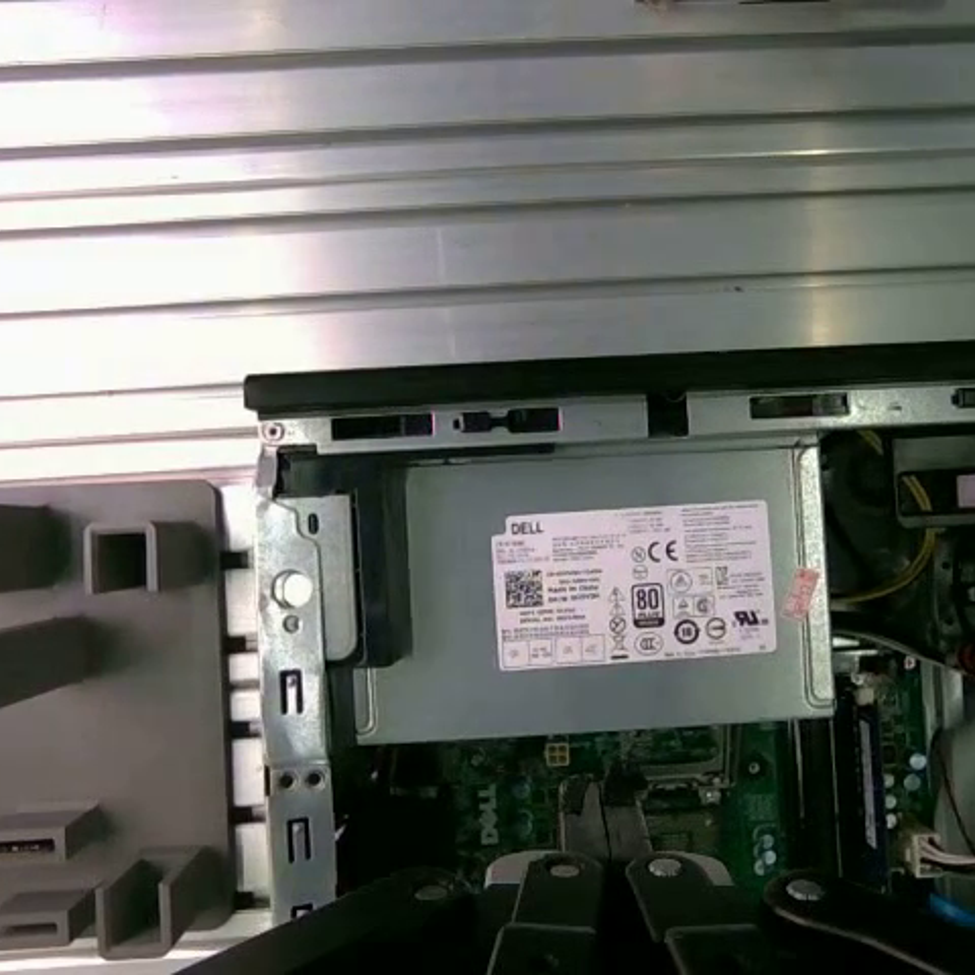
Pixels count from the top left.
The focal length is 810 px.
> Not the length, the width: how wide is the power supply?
7.8 centimeters
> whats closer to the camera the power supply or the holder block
the power supply
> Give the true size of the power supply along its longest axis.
11.4 centimeters
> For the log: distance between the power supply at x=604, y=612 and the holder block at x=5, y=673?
25.2 centimeters
